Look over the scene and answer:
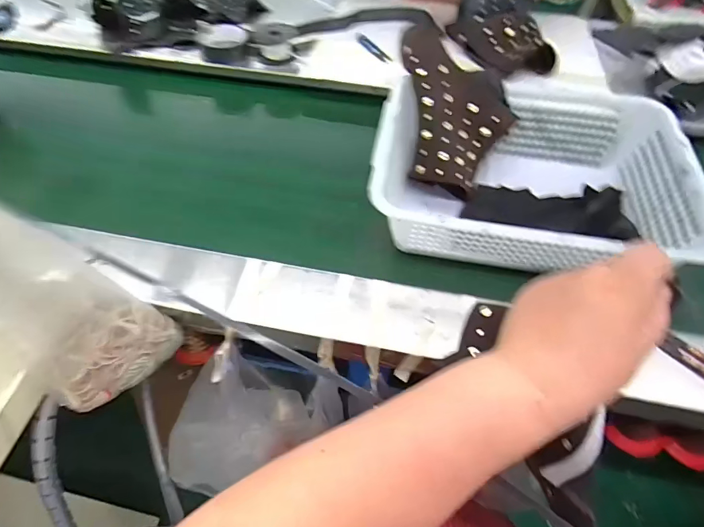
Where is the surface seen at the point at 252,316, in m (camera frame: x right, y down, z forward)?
(-0.114, 0.061, 0.474)

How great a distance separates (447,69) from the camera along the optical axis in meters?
0.601

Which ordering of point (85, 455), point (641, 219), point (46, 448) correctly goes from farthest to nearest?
point (85, 455) > point (641, 219) > point (46, 448)

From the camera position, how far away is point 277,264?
51.4 cm

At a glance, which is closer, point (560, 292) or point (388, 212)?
point (560, 292)

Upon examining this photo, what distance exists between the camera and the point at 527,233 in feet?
1.511

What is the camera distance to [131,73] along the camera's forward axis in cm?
78.9

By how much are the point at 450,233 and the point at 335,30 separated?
579mm

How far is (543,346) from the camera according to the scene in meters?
0.230

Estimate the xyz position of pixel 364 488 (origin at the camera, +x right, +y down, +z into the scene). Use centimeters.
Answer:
(0.6, 11.5, 21.2)

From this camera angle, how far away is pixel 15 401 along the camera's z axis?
38.8 cm

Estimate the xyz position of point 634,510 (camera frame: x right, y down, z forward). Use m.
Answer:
(0.675, 0.589, 0.990)

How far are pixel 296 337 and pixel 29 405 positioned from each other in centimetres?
26.5

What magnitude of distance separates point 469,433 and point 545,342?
0.066 m

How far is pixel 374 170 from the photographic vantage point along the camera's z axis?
0.505 meters

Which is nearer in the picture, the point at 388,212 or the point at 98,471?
the point at 388,212

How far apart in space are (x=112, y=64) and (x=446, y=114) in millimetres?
634

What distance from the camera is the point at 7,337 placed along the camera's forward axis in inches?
14.43

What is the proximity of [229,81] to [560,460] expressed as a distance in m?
0.821

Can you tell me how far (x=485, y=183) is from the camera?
63.2 cm

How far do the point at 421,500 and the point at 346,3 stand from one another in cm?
101.3

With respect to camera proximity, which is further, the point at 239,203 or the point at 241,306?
the point at 239,203

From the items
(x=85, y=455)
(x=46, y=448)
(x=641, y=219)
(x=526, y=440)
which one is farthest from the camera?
(x=85, y=455)
